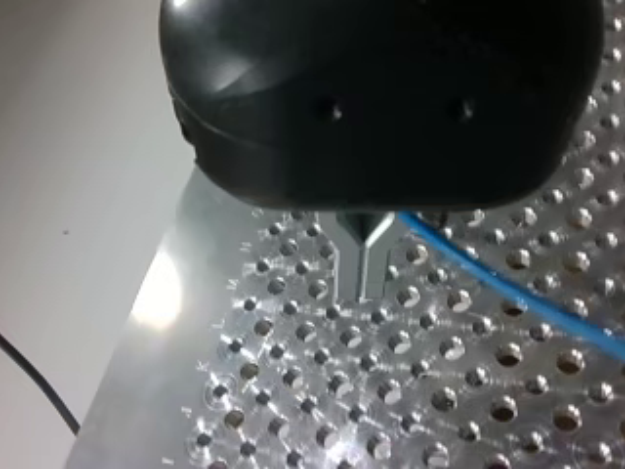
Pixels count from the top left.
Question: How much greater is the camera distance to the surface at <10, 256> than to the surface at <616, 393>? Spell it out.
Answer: four feet

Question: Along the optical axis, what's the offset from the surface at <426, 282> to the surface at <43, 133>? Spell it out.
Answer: five feet

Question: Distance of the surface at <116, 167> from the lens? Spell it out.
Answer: five feet

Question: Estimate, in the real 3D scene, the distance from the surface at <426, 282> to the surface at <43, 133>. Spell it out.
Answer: five feet

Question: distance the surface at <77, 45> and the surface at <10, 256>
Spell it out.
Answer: three feet

